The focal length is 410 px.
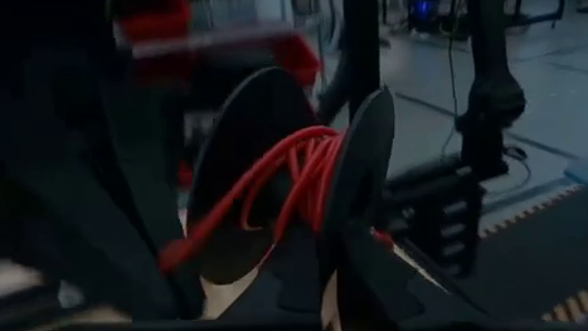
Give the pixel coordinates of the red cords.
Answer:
(311, 178)

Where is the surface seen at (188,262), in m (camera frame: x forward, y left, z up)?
(0.110, 0.028, -0.026)

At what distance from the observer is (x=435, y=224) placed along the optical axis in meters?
0.673

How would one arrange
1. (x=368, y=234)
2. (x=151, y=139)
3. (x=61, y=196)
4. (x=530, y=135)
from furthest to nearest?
(x=530, y=135)
(x=151, y=139)
(x=61, y=196)
(x=368, y=234)

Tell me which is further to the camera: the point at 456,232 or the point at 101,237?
the point at 456,232

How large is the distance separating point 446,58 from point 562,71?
1.345 m

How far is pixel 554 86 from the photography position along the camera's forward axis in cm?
360.0

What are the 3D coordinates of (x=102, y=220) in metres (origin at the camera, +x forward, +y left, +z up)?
(0.113, 0.053, -0.015)

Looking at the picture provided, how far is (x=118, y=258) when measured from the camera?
0.108 meters

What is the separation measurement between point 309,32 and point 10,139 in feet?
6.662

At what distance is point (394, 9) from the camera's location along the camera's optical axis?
5.707 meters

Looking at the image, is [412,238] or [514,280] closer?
[412,238]

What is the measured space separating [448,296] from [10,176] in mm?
120

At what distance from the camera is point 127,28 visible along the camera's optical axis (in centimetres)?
155.9

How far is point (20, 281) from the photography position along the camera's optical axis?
22.57 inches

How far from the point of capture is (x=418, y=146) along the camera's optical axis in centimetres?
288.3

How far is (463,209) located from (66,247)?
2.200 ft

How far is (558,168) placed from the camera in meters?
2.309
